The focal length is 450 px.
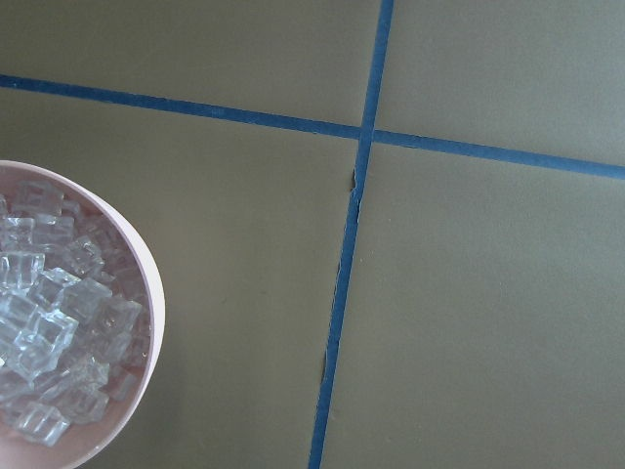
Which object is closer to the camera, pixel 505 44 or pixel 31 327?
pixel 31 327

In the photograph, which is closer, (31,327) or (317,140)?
(31,327)

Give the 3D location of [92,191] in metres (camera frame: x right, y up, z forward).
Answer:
(-0.181, 0.034, 0.370)

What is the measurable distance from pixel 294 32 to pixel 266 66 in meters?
0.036

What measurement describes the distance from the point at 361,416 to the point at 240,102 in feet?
0.906

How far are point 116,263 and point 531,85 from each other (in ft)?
1.137

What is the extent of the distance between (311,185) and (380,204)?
0.192 feet

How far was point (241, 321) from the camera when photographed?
372 mm

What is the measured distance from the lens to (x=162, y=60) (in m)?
0.366

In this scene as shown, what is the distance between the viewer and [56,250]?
12.44 inches

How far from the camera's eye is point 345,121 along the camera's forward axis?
0.365 m

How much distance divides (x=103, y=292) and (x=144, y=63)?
0.187 metres

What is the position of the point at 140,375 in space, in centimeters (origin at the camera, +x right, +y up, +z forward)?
(-12.2, -10.1, 31.8)

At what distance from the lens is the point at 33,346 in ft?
1.024

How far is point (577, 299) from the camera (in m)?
0.367

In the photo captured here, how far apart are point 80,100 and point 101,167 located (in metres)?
0.057

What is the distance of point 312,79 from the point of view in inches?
14.35

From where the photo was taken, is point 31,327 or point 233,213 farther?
point 233,213

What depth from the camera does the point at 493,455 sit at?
0.372 metres

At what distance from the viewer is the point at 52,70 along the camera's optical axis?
368mm

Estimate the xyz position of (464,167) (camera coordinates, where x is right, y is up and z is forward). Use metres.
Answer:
(0.122, 0.053, 0.365)
